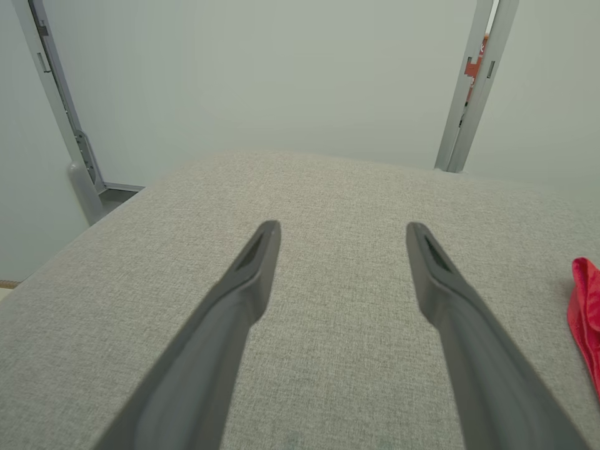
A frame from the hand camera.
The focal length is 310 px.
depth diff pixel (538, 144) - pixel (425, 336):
45.3 centimetres
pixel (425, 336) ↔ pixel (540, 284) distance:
12.4 centimetres
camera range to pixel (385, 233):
29.8 centimetres
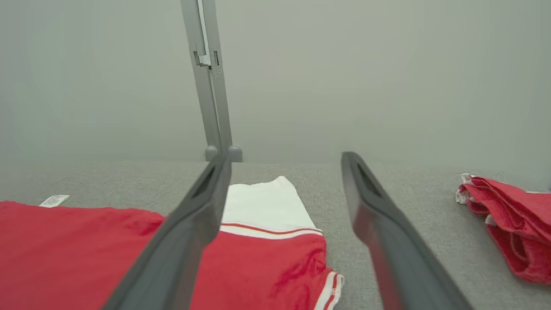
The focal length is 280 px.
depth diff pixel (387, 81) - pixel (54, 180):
24.9 centimetres
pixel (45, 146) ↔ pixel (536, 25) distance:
137.2 centimetres
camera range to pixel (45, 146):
84.4 centimetres
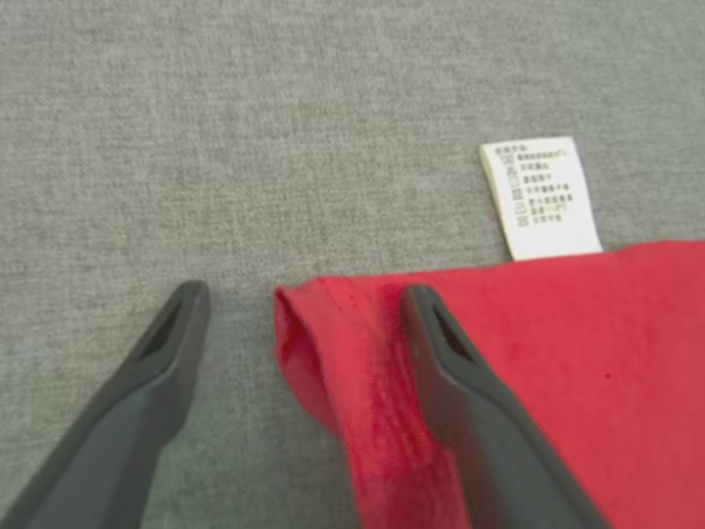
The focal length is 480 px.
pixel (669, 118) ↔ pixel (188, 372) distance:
14.7 centimetres
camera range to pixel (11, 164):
8.9 centimetres
